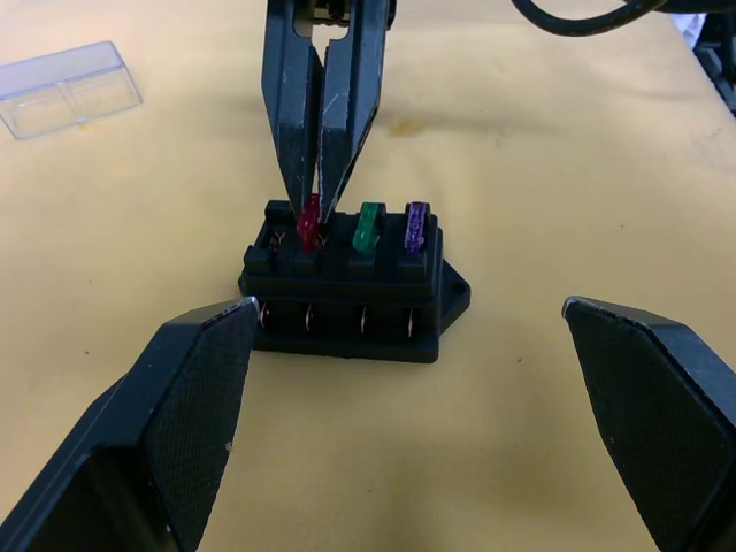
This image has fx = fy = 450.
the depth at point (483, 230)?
0.181 m

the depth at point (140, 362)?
0.066 m

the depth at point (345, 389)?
0.141 m

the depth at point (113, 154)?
0.216 m

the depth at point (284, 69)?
0.128 m

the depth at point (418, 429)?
0.131 m

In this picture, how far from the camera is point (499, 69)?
0.256 m

